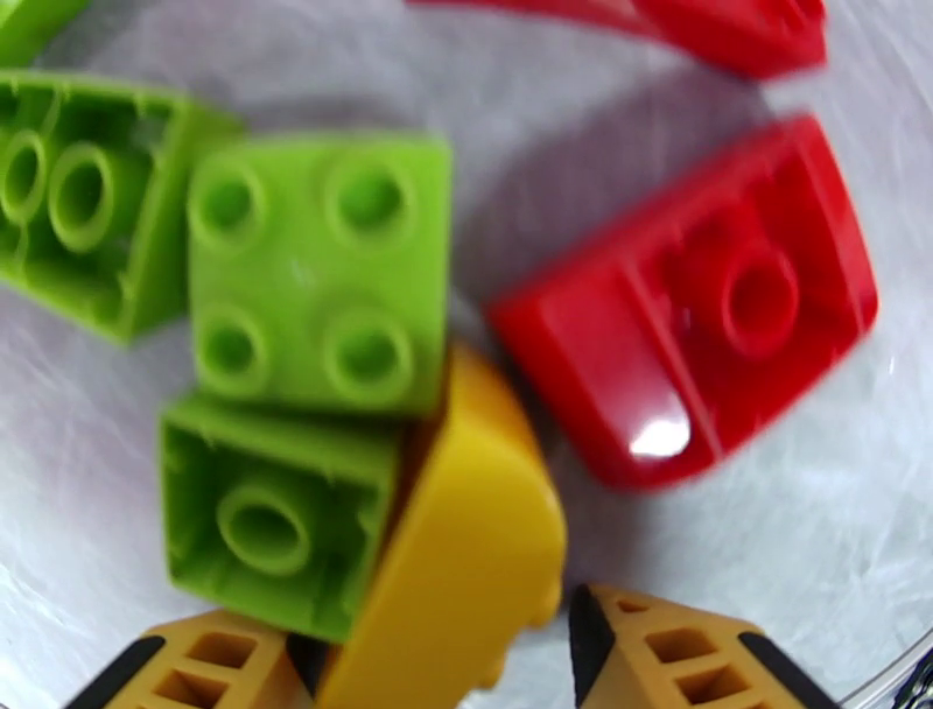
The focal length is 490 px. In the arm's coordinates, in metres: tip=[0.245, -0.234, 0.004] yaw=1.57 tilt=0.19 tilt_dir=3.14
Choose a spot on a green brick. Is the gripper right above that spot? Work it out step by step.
Green brick: pixel (322, 232)
Where the gripper would land: (464, 605)
Error right in the picture ≈ -0.017 m
Error up in the picture ≈ 0.071 m
Picture right, in the arm's axes = (cos(yaw), sin(yaw)) = (cos(1.57), sin(1.57)) = (0.001, 1.000)
Picture up, in the arm's axes = (-sin(yaw), cos(yaw)) = (-1.000, 0.001)
Move = error right × picture right + error up × picture up = -0.017 × (0.001, 1.000) + 0.071 × (-1.000, 0.001) = (-0.071, -0.017) m
Target = tip + move = (0.245, -0.234) + (-0.071, -0.017) = (0.174, -0.251) m
Distance to move = √((-0.071)² + (-0.017)²) = 0.073 m
Lined up (within 0.02 m)? 0.073 ≥ 0.02, so no
